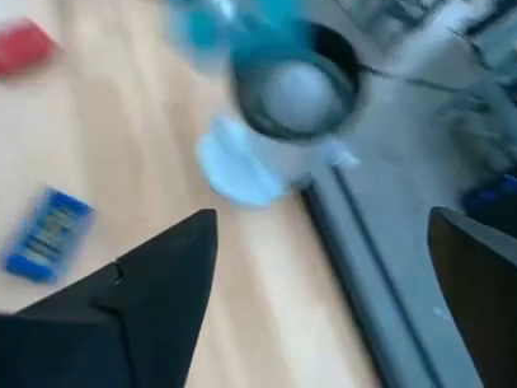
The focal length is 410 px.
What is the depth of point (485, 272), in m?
0.081
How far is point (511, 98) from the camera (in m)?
2.936
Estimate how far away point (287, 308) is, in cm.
40.5
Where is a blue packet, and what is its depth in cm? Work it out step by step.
Location: (47, 233)
Edge pixels: (23, 277), (76, 197)
Size in the image = √((76 − 23)² + (277 − 197)²) = 96 px
Physical size ≈ 6.5 cm
Depth = focal length × physical size ÷ size in the image = 410 × 6.5 ÷ 96 = 27.8 cm
